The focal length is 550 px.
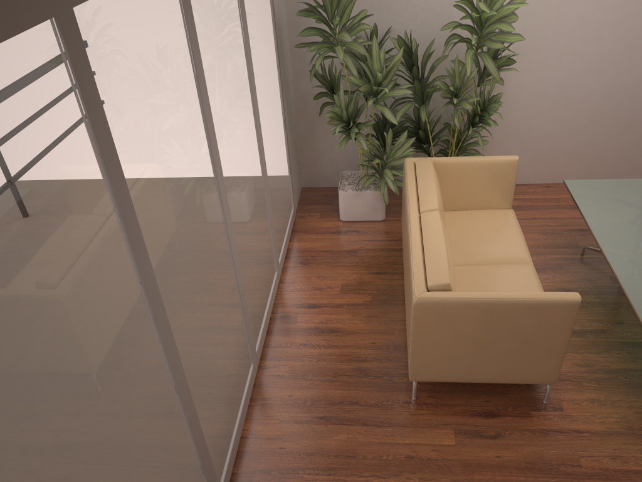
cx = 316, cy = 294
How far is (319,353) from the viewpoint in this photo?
380cm

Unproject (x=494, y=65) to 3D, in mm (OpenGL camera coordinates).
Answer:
(1305, 1678, -4055)

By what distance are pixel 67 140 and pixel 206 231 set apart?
1178mm

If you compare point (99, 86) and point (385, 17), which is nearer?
point (99, 86)

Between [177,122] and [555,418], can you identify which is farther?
[555,418]

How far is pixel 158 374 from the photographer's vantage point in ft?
6.82

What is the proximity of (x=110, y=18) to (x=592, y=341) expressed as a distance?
341 centimetres

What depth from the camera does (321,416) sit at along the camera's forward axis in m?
3.37

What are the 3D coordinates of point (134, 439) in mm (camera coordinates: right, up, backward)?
(-619, -488, -1876)

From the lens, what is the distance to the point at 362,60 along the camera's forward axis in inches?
190

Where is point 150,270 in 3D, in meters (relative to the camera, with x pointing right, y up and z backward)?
(-0.60, 0.09, -1.98)

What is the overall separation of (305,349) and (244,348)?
23.2 inches

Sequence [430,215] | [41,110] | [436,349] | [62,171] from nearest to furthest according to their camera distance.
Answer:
1. [41,110]
2. [62,171]
3. [436,349]
4. [430,215]

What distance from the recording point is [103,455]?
167 cm

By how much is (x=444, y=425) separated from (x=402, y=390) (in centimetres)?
36

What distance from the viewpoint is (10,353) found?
4.10ft

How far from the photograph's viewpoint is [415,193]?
12.6ft

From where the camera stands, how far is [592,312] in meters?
3.94

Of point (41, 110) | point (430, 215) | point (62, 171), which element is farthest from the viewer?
point (430, 215)

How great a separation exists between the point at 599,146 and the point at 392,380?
3342mm

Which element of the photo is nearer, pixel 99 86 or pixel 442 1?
pixel 99 86

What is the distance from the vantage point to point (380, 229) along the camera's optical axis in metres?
5.02

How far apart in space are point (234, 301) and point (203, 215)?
0.68 meters
